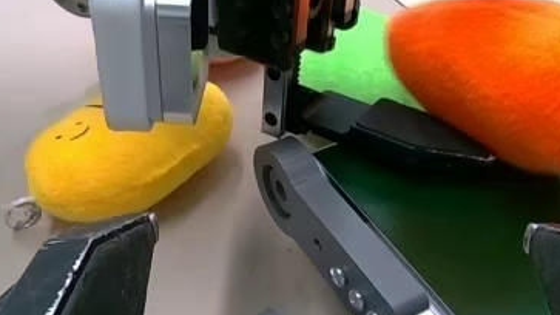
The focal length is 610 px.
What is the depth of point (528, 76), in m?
0.211
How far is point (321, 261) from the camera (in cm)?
22.0
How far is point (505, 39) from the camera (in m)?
0.216
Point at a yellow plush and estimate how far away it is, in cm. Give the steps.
Position in the image: (88, 172)
Opposite edges: (27, 174), (231, 130)
Size in pixels = √((231 - 27)² + (174 - 130)²) = 209 px
Actual size ≈ 9.9 cm
Distance = focal length × actual size / size in pixels = 610 × 9.9 / 209 = 28.9 cm
